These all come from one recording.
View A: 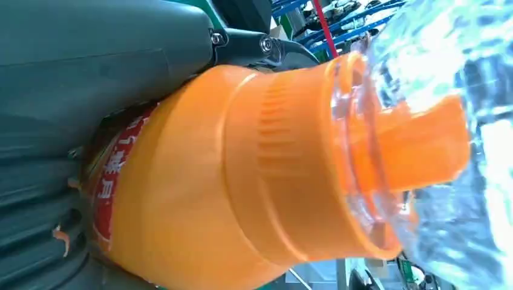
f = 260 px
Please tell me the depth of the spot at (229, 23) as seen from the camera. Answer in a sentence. The estimated depth of the spot at (229, 23) from the camera is 82.5 cm.
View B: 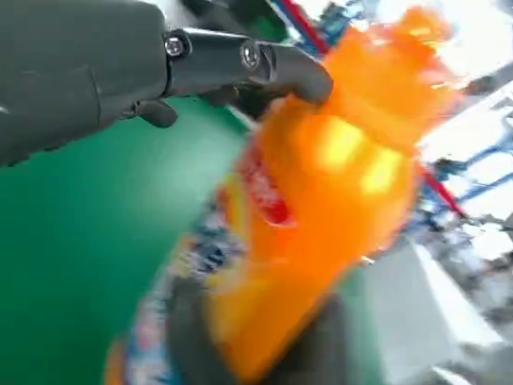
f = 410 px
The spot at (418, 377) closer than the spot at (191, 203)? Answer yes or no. No
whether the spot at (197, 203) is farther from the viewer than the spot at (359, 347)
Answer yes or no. No
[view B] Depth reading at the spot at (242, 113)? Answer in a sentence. In camera coordinates, the spot at (242, 113) has a depth of 95.6 cm.
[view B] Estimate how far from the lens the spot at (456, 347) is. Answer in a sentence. Measured from the camera, the spot at (456, 347) is 133.3 cm away.
